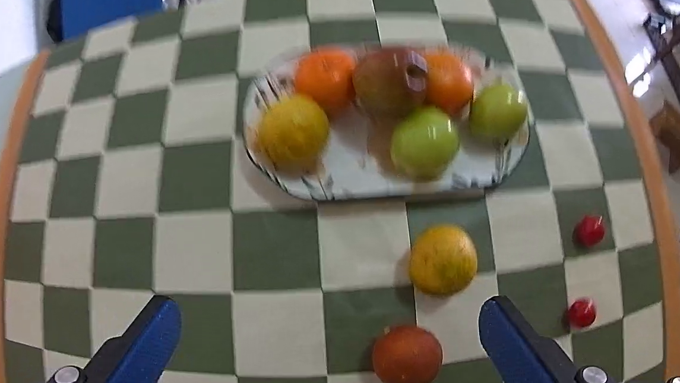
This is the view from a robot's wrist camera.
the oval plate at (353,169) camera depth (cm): 33
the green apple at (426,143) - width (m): 0.05
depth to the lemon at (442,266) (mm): 258
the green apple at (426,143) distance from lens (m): 0.28
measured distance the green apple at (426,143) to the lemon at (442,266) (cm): 10
